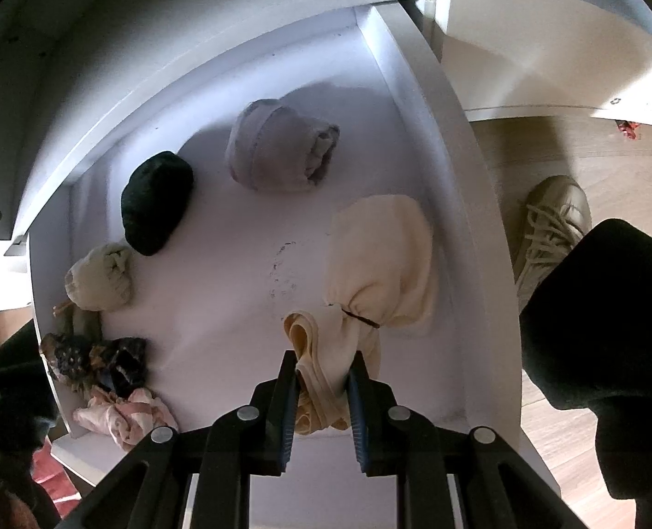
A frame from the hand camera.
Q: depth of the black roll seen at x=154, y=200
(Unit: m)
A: Relative to the camera, the black roll seen at x=154, y=200 sits at a depth of 0.180 metres.
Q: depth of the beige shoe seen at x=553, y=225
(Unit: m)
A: Relative to the camera, the beige shoe seen at x=553, y=225 sits at a depth of 0.246 metres.
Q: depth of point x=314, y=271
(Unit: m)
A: Relative to the camera, point x=314, y=271 sits at a depth of 0.183 metres.
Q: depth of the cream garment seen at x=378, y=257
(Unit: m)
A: Relative to the camera, the cream garment seen at x=378, y=257 sits at a depth of 0.113 metres.
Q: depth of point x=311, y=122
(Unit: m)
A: Relative to the camera, point x=311, y=122 sits at a depth of 0.157 metres.
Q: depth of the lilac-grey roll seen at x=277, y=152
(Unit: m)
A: Relative to the camera, the lilac-grey roll seen at x=277, y=152 sits at a depth of 0.159 metres.
